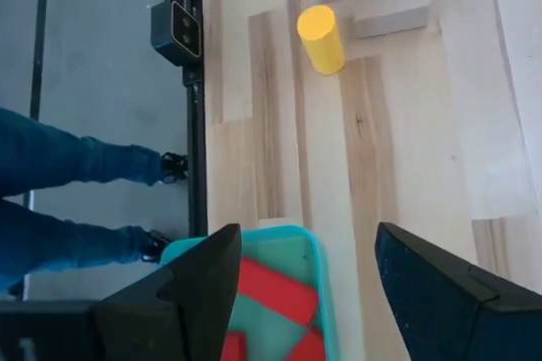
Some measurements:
How far does the hand have to reach forward to get level with the green tray at pixel x=311, y=246? Tell me briefly.
Answer: 15.4 cm more.
pointing at the green tray at pixel x=311, y=246: required horizontal and vertical move
Tell me briefly.
Answer: That's 2.0 cm right and 9.6 cm down.
